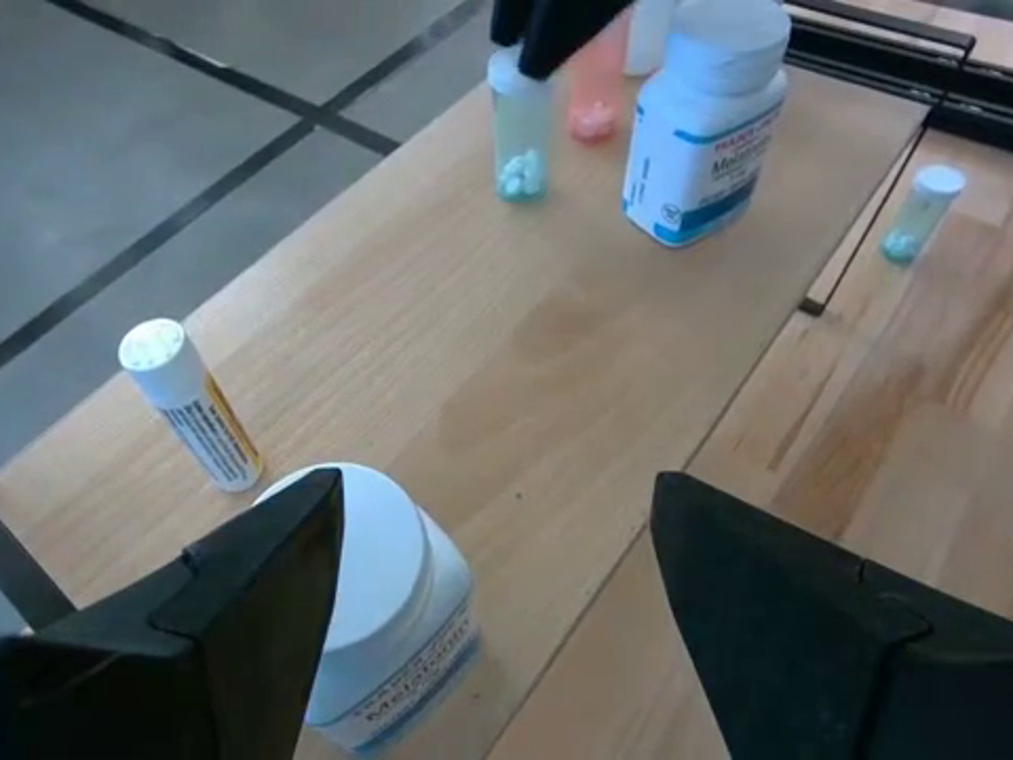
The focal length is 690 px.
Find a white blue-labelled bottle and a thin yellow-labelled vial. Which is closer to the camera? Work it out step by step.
White blue-labelled bottle: at (383, 613), depth ≈ 12.5 cm
Thin yellow-labelled vial: at (193, 406), depth ≈ 19.5 cm
Compare the depths: 12.5 < 19.5
Closer to the camera: white blue-labelled bottle
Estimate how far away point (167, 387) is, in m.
0.185
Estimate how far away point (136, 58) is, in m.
2.400
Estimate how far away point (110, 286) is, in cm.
173.6
